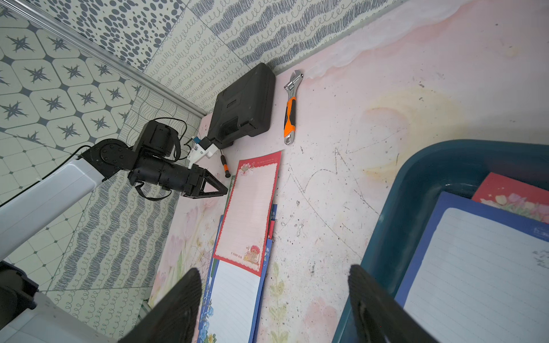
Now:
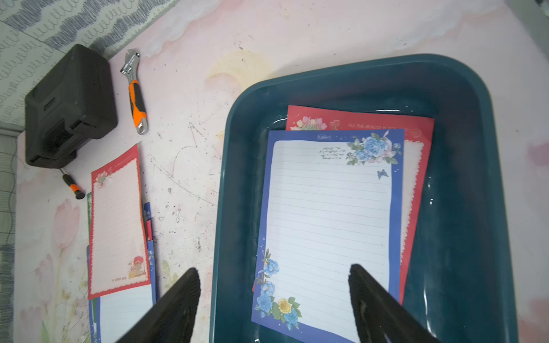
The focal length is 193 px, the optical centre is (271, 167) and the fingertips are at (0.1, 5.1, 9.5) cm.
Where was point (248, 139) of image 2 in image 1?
[413, 192]
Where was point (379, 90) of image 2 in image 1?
out of view
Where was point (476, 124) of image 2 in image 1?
out of view
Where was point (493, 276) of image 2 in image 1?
out of view
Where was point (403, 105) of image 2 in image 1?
out of view
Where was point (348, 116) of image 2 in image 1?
out of view
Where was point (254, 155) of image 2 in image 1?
[413, 212]
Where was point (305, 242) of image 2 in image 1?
out of view
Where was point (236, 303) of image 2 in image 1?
out of view
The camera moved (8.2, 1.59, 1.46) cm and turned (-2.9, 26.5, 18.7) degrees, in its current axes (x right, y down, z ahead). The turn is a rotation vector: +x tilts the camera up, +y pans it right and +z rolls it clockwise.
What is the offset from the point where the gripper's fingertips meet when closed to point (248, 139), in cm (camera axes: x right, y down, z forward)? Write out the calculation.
In image 1: (413, 192)
Lens distortion: small
With the camera's turn undone = (413, 192) rotated by (2.9, -26.5, -18.7) degrees = (305, 153)
Shift in x = 305 - 248 = 57 px
Pixels from centre = 305 - 271 = 34 px
Depth = (focal length * move right - pixels from centre * move ahead) / shift = (193 * 8.2 - 34 * 1.46) / 57 = (1582.6 - 49.64) / 57 = 1532.96 / 57 = 26.9 cm
Right of the camera: about -3.2 cm
Down from the camera: about -3.7 cm
From the fingertips = (right, down, depth) - fingertips = (-3.2, -3.7, 26.9) - (0.1, 5.1, 9.5) = (-3.3, -8.8, 17.4) cm
Would the fingertips close on that exact spot? no
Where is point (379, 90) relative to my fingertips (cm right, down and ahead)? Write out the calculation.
In image 1: out of view, so can't triangulate
Estimated depth: about 21.5 cm
Right of the camera: about 12.1 cm
Down from the camera: about -8.1 cm
From the fingertips = (right, down, depth) - fingertips = (12.1, -8.1, 21.5) - (0.1, 5.1, 9.5) = (12.0, -13.2, 12.0) cm
Would the fingertips close on that exact spot? no
